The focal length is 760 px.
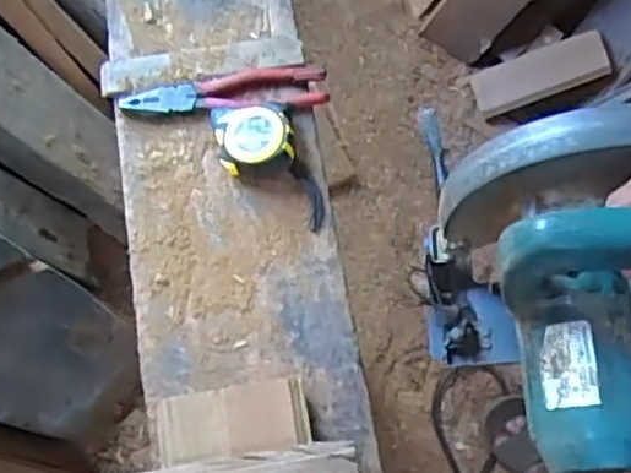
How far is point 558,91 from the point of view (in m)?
1.303

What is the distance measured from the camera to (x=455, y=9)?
4.290 ft

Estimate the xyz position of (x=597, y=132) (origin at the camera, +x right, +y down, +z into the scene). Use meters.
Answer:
(0.170, -0.062, 0.453)

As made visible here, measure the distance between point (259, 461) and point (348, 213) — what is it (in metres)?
0.745

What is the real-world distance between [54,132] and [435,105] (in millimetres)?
676

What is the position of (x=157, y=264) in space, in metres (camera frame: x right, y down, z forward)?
(-0.141, 0.025, 0.675)

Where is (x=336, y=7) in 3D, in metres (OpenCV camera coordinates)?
(0.038, -0.411, 1.360)

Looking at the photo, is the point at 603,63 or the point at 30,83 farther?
the point at 603,63

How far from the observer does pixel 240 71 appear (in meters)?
0.721

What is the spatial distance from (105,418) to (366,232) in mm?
512

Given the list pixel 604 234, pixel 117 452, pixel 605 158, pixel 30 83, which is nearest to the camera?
pixel 604 234

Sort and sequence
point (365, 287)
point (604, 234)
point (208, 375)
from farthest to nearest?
point (365, 287) → point (208, 375) → point (604, 234)

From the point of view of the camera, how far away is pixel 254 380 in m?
0.638

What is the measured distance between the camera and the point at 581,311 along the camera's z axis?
1.550ft

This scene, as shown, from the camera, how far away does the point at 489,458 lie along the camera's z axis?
1.211 meters

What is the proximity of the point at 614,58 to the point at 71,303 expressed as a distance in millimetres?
959

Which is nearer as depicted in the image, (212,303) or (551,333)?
(551,333)

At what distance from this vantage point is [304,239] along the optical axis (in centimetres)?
67.8

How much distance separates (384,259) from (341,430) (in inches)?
26.59

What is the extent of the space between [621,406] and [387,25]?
3.398 feet

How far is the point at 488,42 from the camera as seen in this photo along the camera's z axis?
1337mm

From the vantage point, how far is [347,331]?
656 mm

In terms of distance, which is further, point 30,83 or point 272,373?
point 30,83
